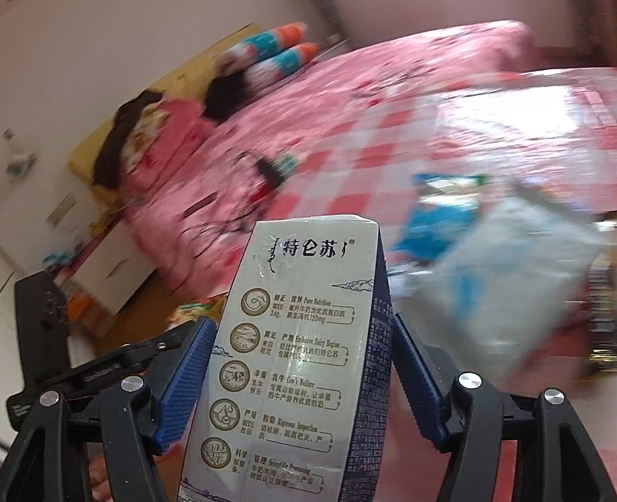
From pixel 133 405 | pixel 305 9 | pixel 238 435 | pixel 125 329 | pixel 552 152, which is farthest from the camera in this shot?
pixel 305 9

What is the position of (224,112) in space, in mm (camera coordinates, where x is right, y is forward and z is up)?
(-598, 2009, 989)

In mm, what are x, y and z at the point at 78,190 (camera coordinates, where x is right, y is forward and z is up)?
(-1633, 1736, 415)

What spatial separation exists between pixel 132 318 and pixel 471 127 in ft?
6.505

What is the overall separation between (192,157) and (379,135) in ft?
4.975

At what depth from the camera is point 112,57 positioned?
1.615 meters

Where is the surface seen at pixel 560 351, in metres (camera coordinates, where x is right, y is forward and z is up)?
(0.158, 0.139, -0.064)

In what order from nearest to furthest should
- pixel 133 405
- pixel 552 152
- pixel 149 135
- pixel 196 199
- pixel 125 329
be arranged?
1. pixel 133 405
2. pixel 552 152
3. pixel 196 199
4. pixel 149 135
5. pixel 125 329

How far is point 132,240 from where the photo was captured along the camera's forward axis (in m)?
1.729

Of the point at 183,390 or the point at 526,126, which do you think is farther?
the point at 526,126

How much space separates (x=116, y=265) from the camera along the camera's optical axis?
5.554 feet

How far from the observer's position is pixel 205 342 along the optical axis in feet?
0.332

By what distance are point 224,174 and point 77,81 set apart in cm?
167.2

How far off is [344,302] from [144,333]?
5.692ft

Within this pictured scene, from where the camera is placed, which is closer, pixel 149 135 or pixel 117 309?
pixel 149 135

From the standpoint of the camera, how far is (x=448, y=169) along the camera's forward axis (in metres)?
0.317

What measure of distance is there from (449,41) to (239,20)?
201.0 cm

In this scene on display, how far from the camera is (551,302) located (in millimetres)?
123

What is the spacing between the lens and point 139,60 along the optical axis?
5.781 ft

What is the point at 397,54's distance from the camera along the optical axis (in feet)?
3.925

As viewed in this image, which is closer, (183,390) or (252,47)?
(183,390)

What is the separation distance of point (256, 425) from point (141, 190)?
70.05 inches

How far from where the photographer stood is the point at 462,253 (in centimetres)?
17.6
